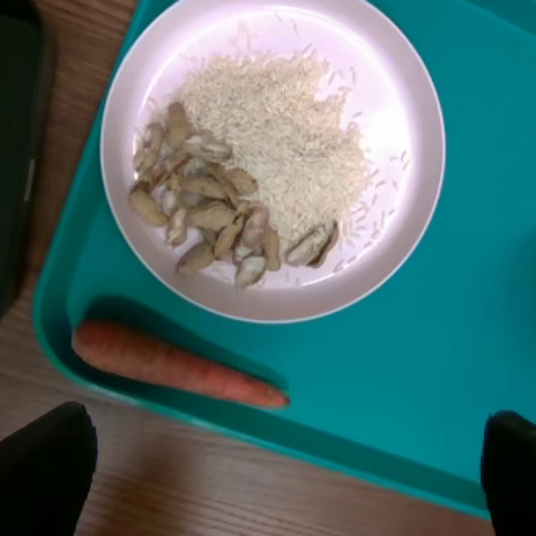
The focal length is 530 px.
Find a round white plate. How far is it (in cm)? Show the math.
Location: (280, 13)
Opposite edges: (101, 147), (444, 147)
Size in pixels = 444 - 101 = 343 px
Actual size ≈ 18.6 cm
Distance from the camera = focal length · actual size / size in pixels = 530 · 18.6 / 343 = 28.7 cm
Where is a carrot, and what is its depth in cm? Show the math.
Location: (124, 351)
Opposite edges: (74, 334), (287, 405)
Size in pixels = √((287 - 74)² + (405 - 334)²) = 225 px
Actual size ≈ 12.8 cm
Distance from the camera = focal length · actual size / size in pixels = 530 · 12.8 / 225 = 30.2 cm
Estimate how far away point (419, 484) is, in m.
0.338
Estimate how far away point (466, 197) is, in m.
0.321
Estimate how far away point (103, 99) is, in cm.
26.9
